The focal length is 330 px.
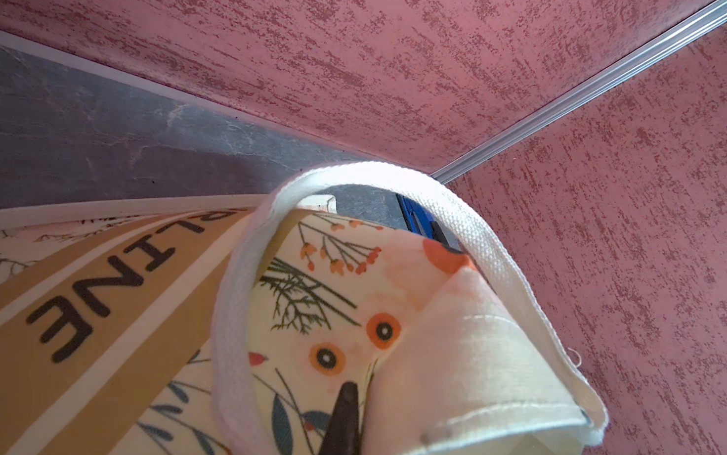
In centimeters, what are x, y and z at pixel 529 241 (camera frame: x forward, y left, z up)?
(83.0, -41.5, -3.0)

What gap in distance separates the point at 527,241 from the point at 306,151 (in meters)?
0.599

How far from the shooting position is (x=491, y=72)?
58.6 centimetres

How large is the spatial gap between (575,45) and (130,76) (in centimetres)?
70.3

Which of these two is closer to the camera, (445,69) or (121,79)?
(121,79)

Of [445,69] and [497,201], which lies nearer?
[445,69]

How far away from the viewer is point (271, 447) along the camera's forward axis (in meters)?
0.136

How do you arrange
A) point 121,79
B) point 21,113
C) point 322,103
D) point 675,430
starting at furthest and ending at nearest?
point 675,430 > point 322,103 > point 121,79 > point 21,113

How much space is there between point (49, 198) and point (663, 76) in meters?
1.010

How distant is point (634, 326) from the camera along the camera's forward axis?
70.0cm

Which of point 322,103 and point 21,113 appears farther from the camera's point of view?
point 322,103

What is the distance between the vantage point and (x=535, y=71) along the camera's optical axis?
24.79 inches

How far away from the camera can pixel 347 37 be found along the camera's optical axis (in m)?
0.427

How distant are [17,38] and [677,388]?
1.101 metres

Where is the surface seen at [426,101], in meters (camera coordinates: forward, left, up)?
(0.609, -0.118, 0.222)

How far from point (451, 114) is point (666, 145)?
0.445 meters

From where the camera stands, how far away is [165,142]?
14.72 inches

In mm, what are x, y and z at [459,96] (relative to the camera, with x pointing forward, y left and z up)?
(629, -187, 238)

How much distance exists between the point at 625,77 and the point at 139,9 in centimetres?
89.3

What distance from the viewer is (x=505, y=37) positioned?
51.0 centimetres

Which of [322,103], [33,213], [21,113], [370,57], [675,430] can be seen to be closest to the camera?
[33,213]

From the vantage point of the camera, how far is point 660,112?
2.212 feet

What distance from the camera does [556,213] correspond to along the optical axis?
792 mm
